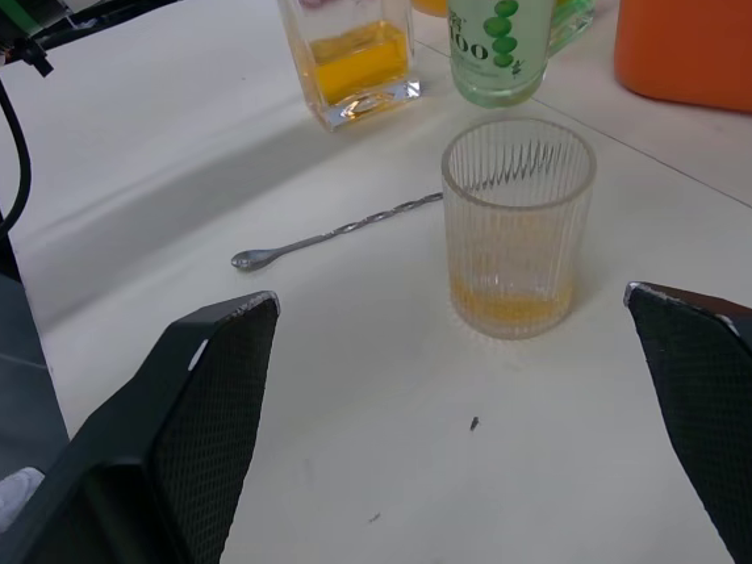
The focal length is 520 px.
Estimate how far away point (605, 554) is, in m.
0.206
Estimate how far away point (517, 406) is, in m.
0.254
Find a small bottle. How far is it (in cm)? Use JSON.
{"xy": [343, 3], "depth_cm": 37.7}
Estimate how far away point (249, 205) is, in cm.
37.4
